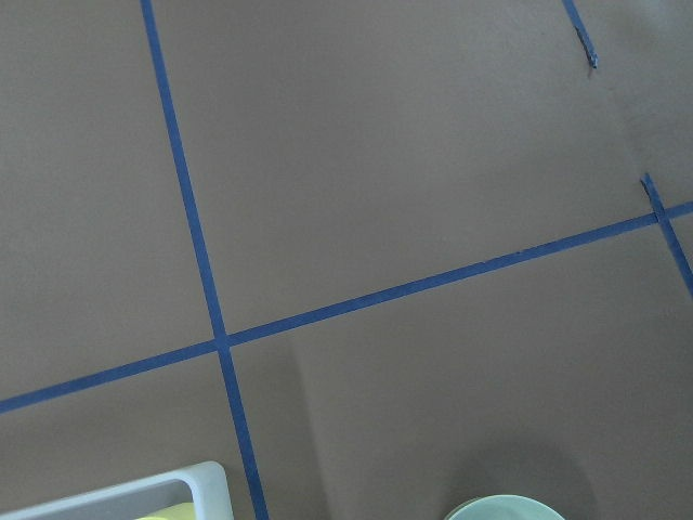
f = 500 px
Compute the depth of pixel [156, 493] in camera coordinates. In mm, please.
Roughly 392 millimeters.
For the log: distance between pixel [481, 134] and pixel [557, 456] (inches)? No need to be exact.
Roughly 11 inches.
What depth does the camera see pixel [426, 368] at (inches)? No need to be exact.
Roughly 16 inches.
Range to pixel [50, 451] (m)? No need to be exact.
Roughly 0.40 meters.
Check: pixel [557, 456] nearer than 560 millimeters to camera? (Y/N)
Y.
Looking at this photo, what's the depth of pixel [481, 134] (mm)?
Roughly 461 millimeters.
